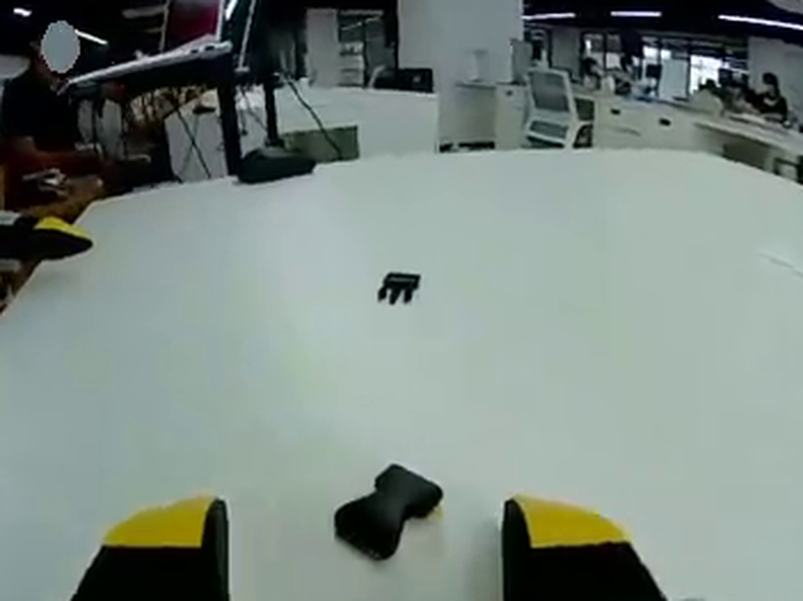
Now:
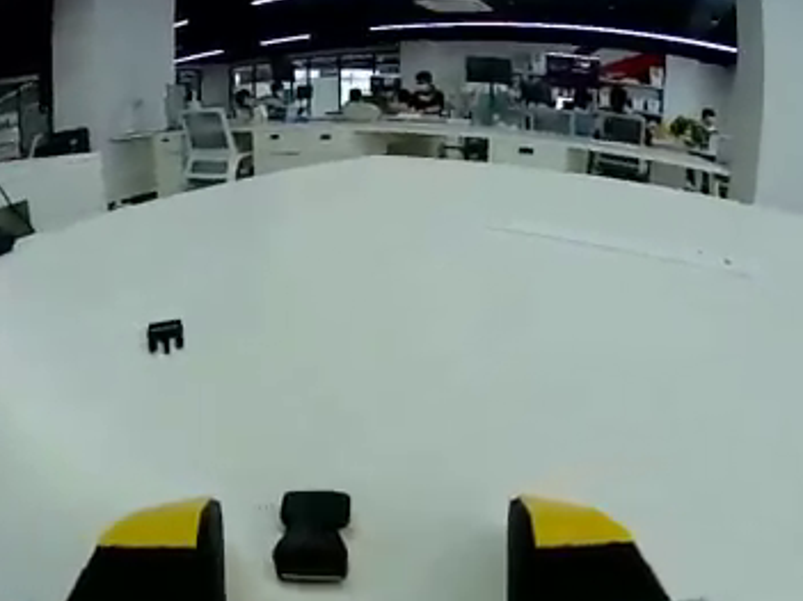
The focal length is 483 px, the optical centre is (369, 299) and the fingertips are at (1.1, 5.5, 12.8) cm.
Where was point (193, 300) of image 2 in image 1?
[444, 259]
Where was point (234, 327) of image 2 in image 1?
[466, 294]
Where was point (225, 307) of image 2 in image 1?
[469, 273]
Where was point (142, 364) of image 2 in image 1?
[367, 307]
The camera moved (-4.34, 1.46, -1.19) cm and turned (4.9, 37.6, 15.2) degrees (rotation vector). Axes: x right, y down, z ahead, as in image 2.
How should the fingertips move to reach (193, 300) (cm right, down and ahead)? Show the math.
Same point in image 1: (444, 259)
Lens distortion: too large to triangulate
Depth by eye: about 29.3 cm
Right of the camera: about -11.2 cm
Down from the camera: about 0.0 cm
From the fingertips = (right, down, depth) - fingertips = (-11.2, 0.0, 29.3) - (1.1, 5.5, 12.8) = (-12.3, -5.5, 16.5) cm
Would closing now pinch that exact spot? no
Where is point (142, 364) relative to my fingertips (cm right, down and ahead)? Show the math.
Same point in image 1: (367, 307)
Lens distortion: too large to triangulate
Depth by eye: about 21.9 cm
Right of the camera: about -11.2 cm
Down from the camera: about 3.2 cm
From the fingertips = (right, down, depth) - fingertips = (-11.2, 3.2, 21.9) - (1.1, 5.5, 12.8) = (-12.3, -2.3, 9.1) cm
Would closing now pinch that exact spot? no
